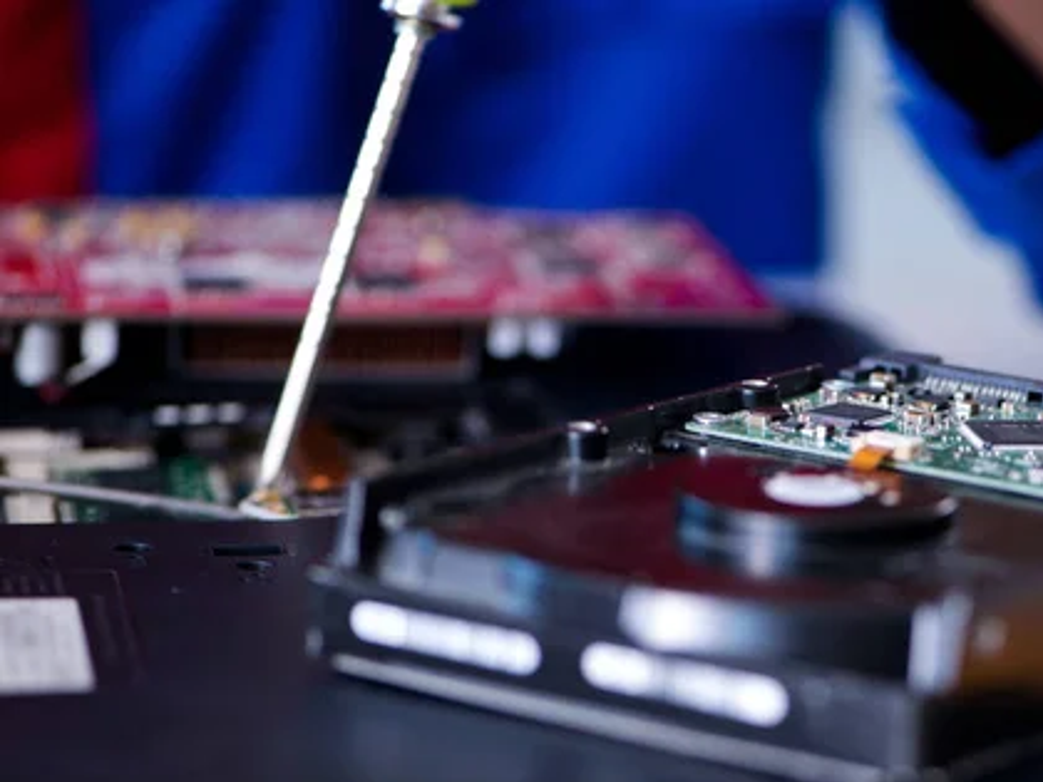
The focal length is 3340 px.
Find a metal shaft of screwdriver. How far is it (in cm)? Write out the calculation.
Pixel: (341, 247)
Endpoints: (261, 490), (415, 18)
Apparent size = √((415 − 261)² + (490 − 18)²) = 496 px
Physical size ≈ 8.7 cm
Distance from the camera = focal length × physical size / apparent size = 3340 × 8.7 / 496 = 58.6 cm
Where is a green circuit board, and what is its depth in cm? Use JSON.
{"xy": [1011, 445], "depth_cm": 52.6}
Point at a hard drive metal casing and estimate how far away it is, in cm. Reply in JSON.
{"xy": [848, 611], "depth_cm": 44.5}
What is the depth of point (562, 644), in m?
0.455
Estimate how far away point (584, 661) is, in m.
0.455
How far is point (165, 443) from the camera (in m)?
0.709
